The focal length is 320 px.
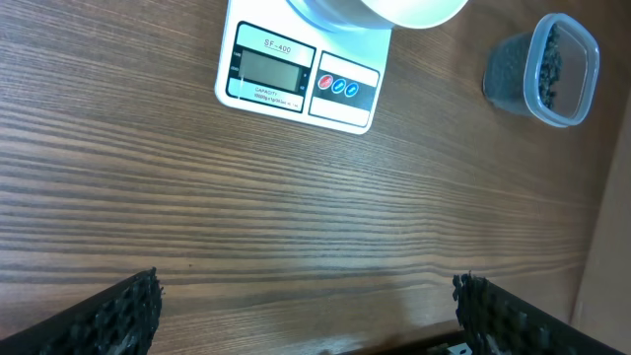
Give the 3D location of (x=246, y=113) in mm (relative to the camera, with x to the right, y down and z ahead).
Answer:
(-58, -54, 268)

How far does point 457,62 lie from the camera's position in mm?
393

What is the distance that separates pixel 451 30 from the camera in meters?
0.378

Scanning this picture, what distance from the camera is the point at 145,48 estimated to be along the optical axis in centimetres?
22.3

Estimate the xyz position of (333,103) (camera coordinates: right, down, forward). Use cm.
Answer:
(1.6, -6.8, 28.8)

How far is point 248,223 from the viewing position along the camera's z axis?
0.285 meters

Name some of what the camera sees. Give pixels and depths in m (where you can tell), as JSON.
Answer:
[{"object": "scale", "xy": [295, 80], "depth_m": 0.263}, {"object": "clear tub", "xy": [552, 68]}]

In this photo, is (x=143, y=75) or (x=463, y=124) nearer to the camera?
(x=143, y=75)

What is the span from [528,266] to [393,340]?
0.336m

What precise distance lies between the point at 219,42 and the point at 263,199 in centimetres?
13.4

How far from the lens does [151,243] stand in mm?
245

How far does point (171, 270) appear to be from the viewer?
0.842ft

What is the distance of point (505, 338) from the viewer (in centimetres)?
7.8

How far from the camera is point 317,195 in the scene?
1.041 ft

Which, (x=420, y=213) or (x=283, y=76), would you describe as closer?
(x=283, y=76)

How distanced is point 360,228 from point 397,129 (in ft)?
0.386

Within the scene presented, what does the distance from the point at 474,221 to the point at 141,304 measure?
1.550 ft

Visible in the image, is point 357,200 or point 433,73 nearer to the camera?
point 357,200
